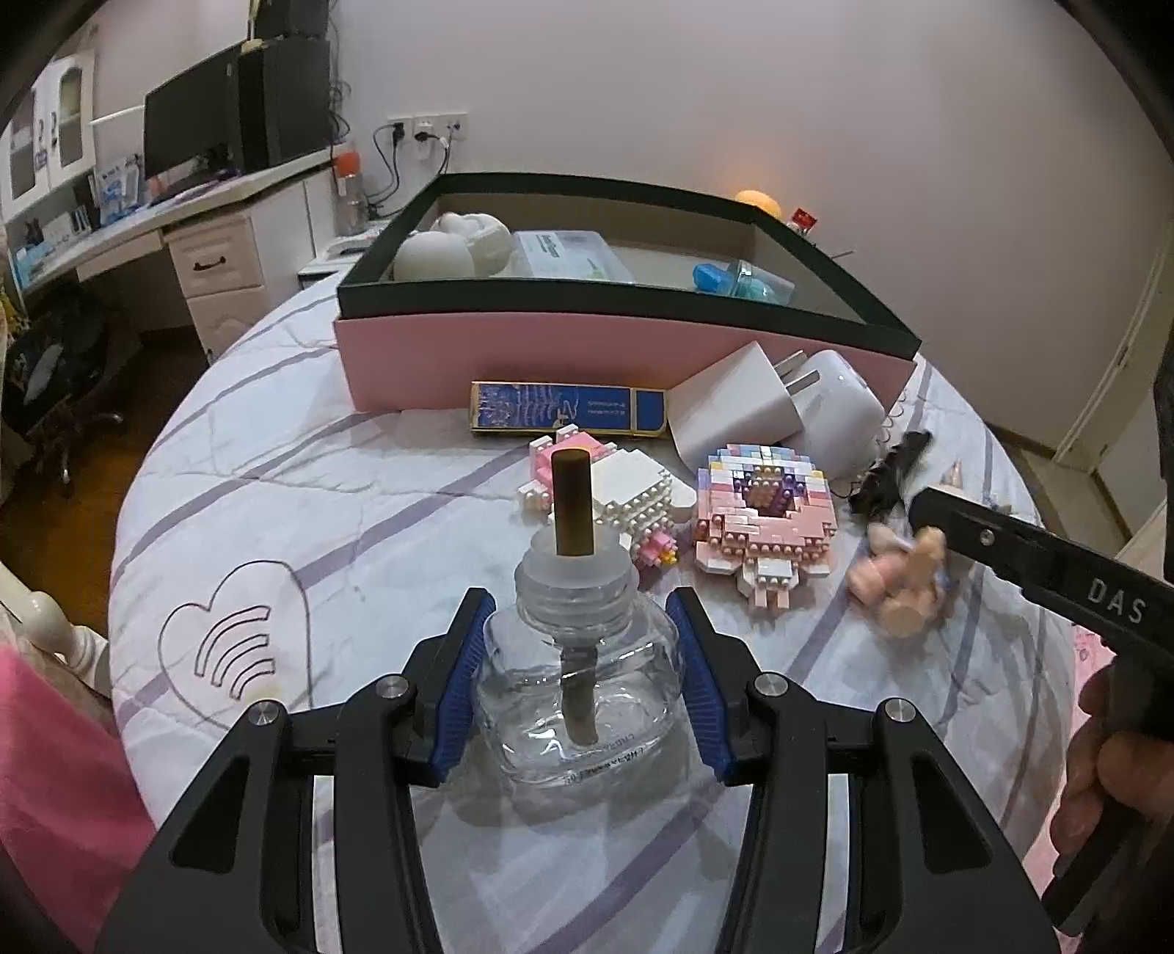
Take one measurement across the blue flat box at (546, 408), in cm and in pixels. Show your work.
Real size ≈ 7.8 cm
Opposite edges: (468, 407), (664, 410)
Size in pixels = √((664 - 468)² + (410 - 407)²) = 196 px
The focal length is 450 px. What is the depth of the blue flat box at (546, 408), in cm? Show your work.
Depth = focal length × real size / size in pixels = 450 × 7.8 / 196 = 17.9 cm
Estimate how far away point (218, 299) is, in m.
0.781
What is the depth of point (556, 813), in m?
0.090
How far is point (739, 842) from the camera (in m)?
0.085
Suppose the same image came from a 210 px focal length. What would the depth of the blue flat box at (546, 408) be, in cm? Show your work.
Depth = focal length × real size / size in pixels = 210 × 7.8 / 196 = 8.4 cm
